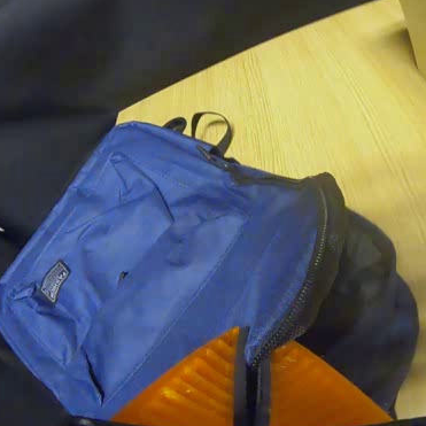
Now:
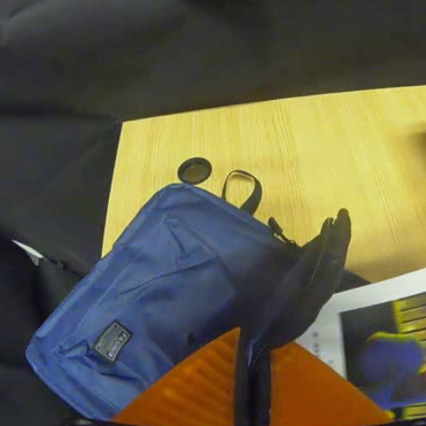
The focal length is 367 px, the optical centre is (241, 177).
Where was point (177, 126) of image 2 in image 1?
[160, 101]
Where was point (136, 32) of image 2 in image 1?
[77, 18]
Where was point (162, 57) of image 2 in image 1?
[112, 35]
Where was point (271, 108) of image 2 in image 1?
[241, 58]
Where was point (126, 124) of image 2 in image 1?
[122, 112]
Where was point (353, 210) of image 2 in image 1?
[327, 122]
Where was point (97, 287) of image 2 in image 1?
[50, 230]
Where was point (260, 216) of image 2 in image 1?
[231, 153]
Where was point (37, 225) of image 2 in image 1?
hidden
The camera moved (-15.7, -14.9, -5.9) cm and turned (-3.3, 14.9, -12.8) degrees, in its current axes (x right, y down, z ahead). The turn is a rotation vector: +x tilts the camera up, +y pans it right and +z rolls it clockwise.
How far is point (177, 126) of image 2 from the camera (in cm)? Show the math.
In image 1: (160, 101)
Lens distortion: too large to triangulate
Estimated depth ≈ 67.9 cm
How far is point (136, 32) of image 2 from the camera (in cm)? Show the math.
In image 1: (77, 18)
Lens distortion: too large to triangulate
Estimated depth ≈ 45.8 cm
